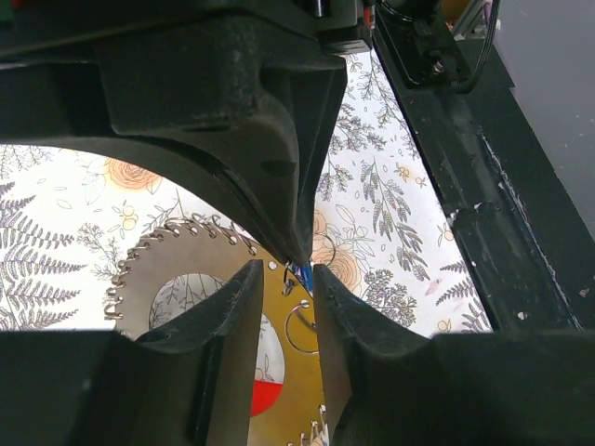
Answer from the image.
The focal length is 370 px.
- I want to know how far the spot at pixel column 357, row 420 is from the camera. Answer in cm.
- The depth of the spot at pixel column 357, row 420 is 6.3 cm.
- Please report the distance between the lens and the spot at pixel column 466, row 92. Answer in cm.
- In this image, the depth of the spot at pixel column 466, row 92 is roughly 32.0 cm.
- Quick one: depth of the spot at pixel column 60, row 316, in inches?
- The distance from the camera to the spot at pixel column 60, row 316 is 9.4 in.
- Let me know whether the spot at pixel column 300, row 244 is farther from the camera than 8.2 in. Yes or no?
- No
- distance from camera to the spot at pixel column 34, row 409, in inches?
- From the viewpoint of this photo, the spot at pixel column 34, row 409 is 1.2 in away.
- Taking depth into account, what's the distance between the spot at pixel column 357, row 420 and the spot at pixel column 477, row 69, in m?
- The estimated distance from the spot at pixel column 477, row 69 to the spot at pixel column 357, row 420 is 0.336 m.
